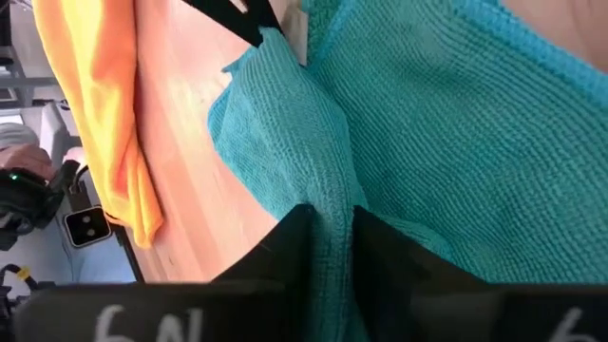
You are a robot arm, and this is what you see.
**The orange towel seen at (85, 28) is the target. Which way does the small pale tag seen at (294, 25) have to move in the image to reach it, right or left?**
left

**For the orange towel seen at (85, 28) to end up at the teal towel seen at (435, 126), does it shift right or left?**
right

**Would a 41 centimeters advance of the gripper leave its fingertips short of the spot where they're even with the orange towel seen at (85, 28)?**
No.

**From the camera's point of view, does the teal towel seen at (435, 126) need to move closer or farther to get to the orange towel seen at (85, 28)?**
farther

